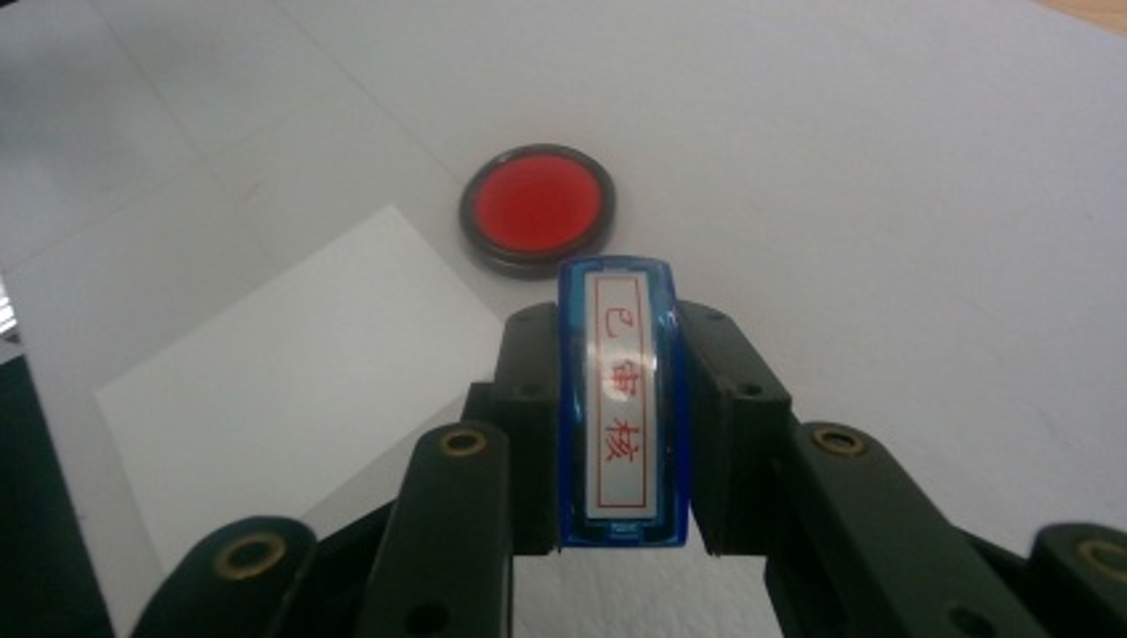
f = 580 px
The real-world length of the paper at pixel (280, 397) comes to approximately 14.7 centimetres.
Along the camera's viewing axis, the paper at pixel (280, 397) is 23.1 centimetres out.
